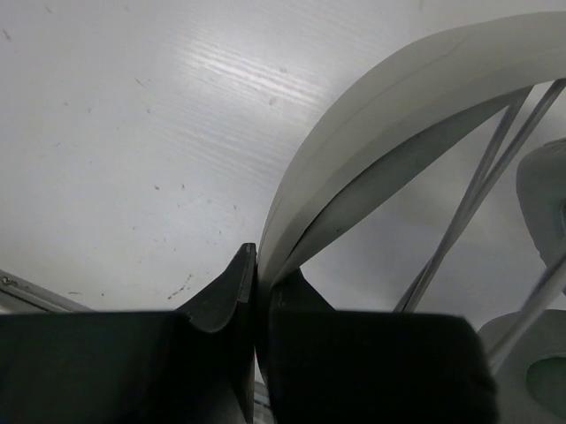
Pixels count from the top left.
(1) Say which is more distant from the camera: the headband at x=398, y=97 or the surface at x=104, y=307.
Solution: the surface at x=104, y=307
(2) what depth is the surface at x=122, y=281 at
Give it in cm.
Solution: ~35.7 centimeters
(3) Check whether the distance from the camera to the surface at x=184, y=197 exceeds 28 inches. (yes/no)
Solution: no
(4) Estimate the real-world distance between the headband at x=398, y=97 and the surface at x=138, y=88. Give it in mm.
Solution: ~274 millimeters
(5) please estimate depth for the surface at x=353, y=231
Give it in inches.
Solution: ~12.1 inches
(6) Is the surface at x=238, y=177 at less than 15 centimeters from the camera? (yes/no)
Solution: no
